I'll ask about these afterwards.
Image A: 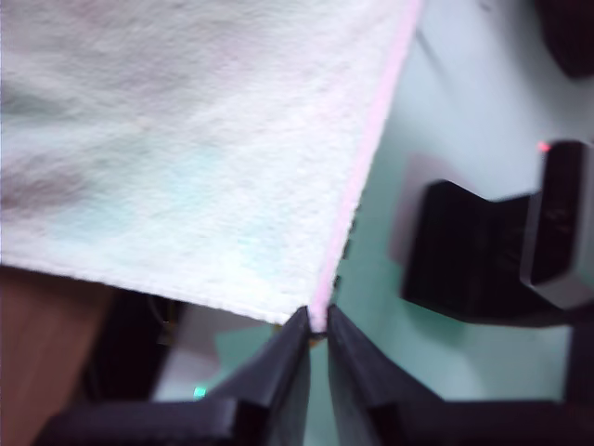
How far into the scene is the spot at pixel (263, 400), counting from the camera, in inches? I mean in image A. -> 3.1 inches
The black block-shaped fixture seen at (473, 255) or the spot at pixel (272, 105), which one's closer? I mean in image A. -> The spot at pixel (272, 105)
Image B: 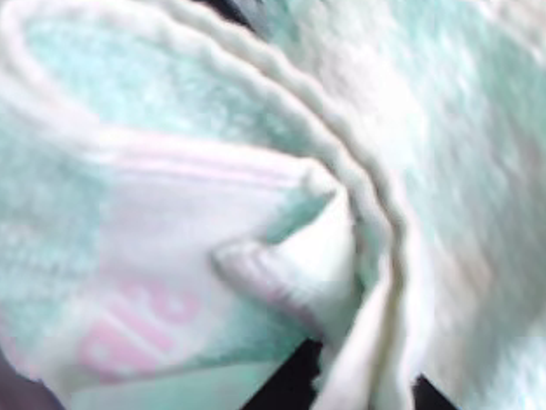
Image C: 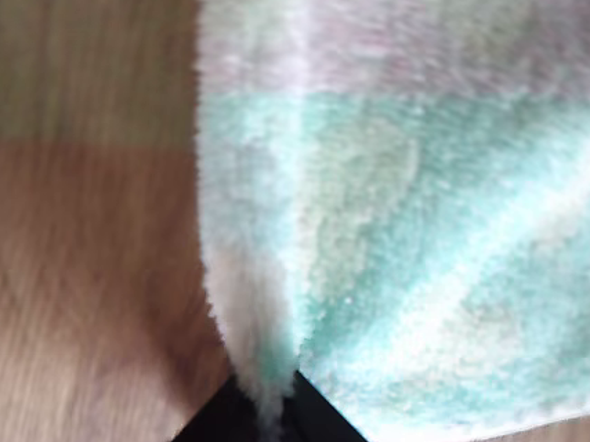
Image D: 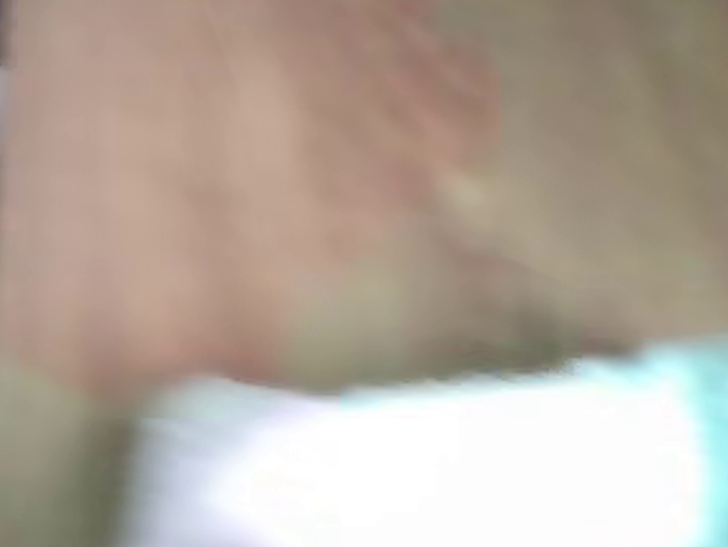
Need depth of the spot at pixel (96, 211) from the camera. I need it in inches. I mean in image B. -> 4.5 inches
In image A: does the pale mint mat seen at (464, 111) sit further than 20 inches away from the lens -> No
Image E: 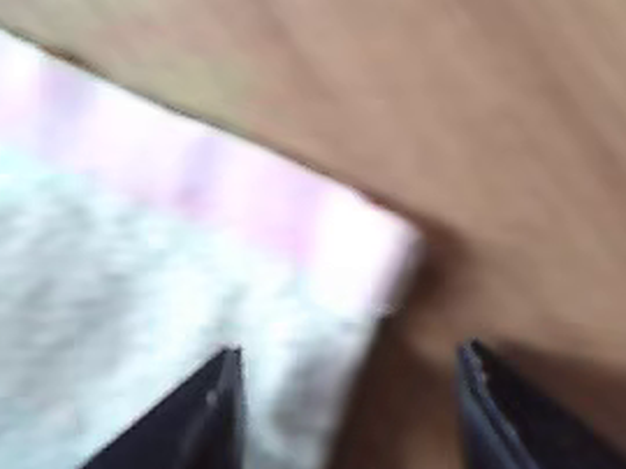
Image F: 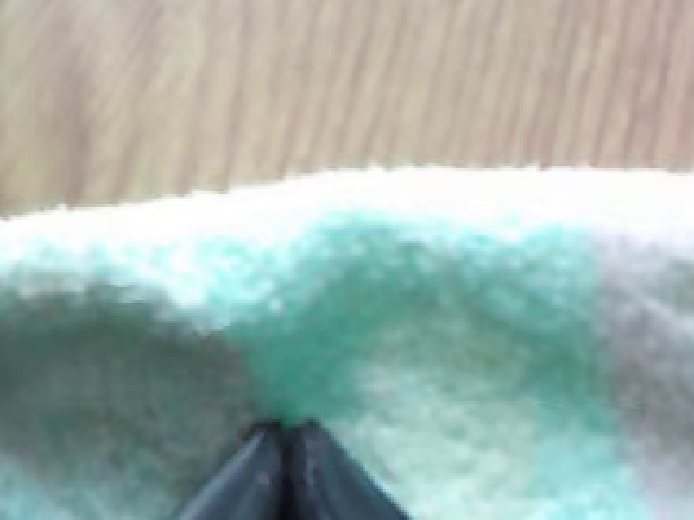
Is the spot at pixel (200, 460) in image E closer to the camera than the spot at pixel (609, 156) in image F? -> Yes
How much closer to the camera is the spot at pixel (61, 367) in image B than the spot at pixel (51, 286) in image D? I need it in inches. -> 4.8 inches
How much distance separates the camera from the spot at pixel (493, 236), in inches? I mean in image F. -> 5.7 inches
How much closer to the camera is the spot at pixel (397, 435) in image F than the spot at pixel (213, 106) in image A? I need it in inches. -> 3.0 inches
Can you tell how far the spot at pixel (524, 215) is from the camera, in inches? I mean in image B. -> 5.6 inches
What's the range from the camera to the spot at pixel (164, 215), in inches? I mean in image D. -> 10.2 inches
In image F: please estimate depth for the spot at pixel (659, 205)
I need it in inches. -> 6.0 inches
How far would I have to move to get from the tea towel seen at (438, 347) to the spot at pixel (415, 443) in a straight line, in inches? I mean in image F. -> 0.5 inches
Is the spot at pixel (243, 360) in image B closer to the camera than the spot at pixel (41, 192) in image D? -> Yes
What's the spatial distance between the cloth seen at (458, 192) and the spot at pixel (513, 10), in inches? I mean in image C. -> 1.3 inches
